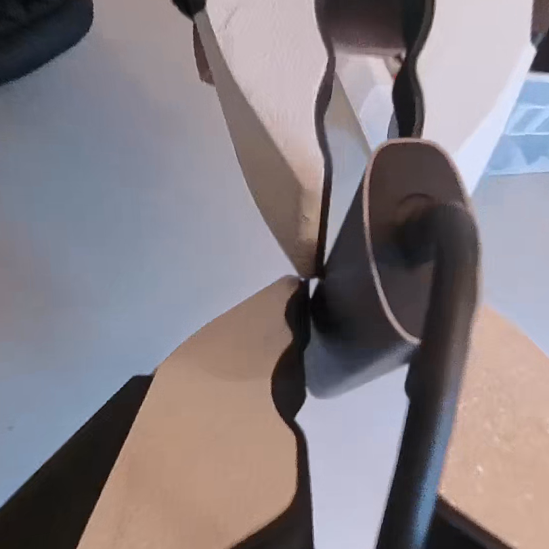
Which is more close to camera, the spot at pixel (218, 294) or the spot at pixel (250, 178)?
The spot at pixel (250, 178).
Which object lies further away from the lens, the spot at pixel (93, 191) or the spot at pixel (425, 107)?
The spot at pixel (93, 191).
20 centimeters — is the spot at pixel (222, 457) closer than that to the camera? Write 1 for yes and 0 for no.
1
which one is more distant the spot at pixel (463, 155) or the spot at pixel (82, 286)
The spot at pixel (82, 286).
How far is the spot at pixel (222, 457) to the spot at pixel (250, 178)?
6.1 centimeters.
